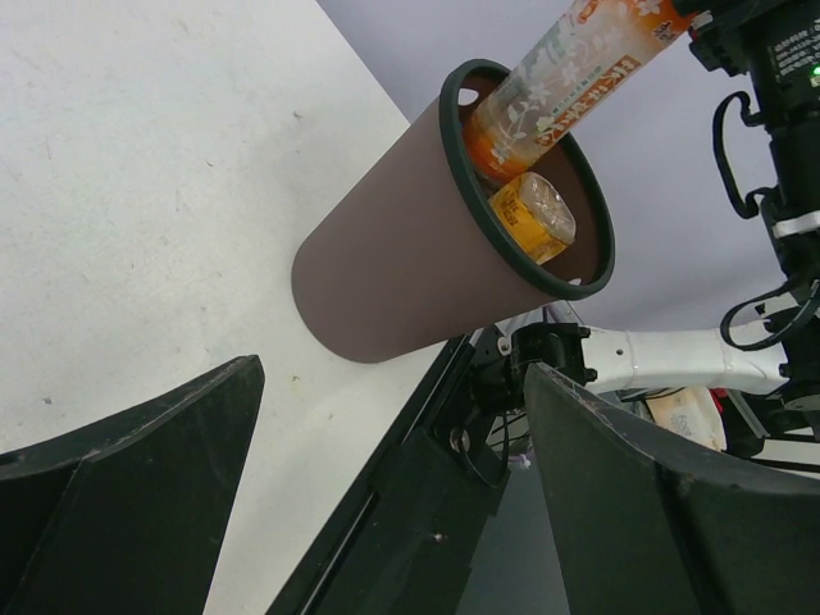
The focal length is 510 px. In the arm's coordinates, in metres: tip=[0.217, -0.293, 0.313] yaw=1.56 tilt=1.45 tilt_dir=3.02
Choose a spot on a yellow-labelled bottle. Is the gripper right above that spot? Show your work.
Yellow-labelled bottle: at (528, 205)
Going straight down, the gripper lands at: (133, 498)
Offset right in the picture: about 0.153 m
Offset up in the picture: about 0.185 m
Picture right, in the arm's axes = (cos(yaw), sin(yaw)) = (cos(1.56), sin(1.56)) = (0.011, 1.000)
Picture up, in the arm's axes = (-sin(yaw), cos(yaw)) = (-1.000, 0.011)
Move = offset right * picture right + offset up * picture up = 0.153 * (0.011, 1.000) + 0.185 * (-1.000, 0.011) = (-0.183, 0.155) m
Goal = tip + move = (0.217, -0.293) + (-0.183, 0.155) = (0.034, -0.138) m
Length of the move = sqrt((-0.183)^2 + 0.155^2) = 0.240 m
Lined up (within 0.02 m)? 0.240 >= 0.02, so no
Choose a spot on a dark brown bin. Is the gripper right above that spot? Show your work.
Dark brown bin: at (411, 265)
Going straight down, the gripper lands at: (133, 498)
Offset right in the picture: about 0.115 m
Offset up in the picture: about 0.160 m
Picture right, in the arm's axes = (cos(yaw), sin(yaw)) = (cos(1.56), sin(1.56)) = (0.011, 1.000)
Picture up, in the arm's axes = (-sin(yaw), cos(yaw)) = (-1.000, 0.011)
Move = offset right * picture right + offset up * picture up = 0.115 * (0.011, 1.000) + 0.160 * (-1.000, 0.011) = (-0.159, 0.117) m
Goal = tip + move = (0.217, -0.293) + (-0.159, 0.117) = (0.058, -0.176) m
Length of the move = sqrt((-0.159)^2 + 0.117^2) = 0.197 m
Lined up (within 0.02 m)? 0.197 >= 0.02, so no
